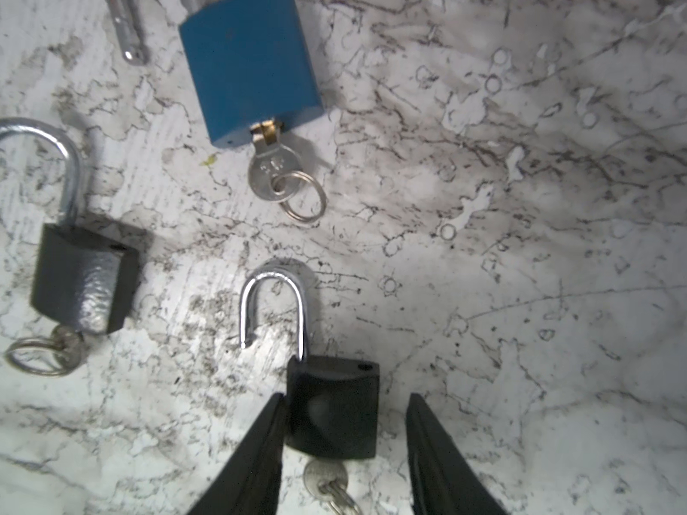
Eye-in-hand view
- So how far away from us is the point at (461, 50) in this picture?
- 9.1 cm
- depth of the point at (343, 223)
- 10.1 cm
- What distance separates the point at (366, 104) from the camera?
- 9.6 cm
